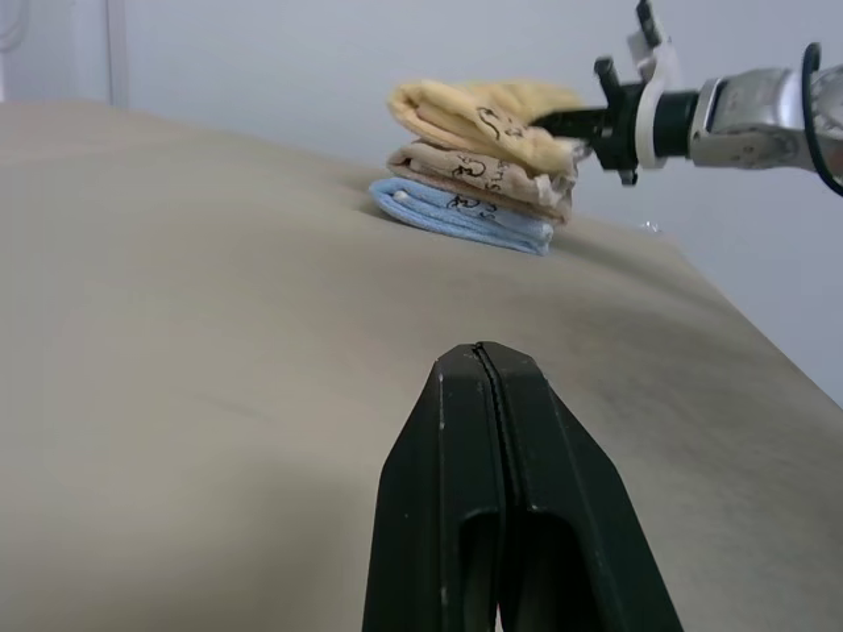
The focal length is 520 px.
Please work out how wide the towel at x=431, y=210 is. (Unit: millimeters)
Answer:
About 33 millimeters across.
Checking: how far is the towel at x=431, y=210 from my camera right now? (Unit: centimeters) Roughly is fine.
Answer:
It's roughly 43 centimeters from the lens.
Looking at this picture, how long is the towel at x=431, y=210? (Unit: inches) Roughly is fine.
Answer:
close to 6 inches
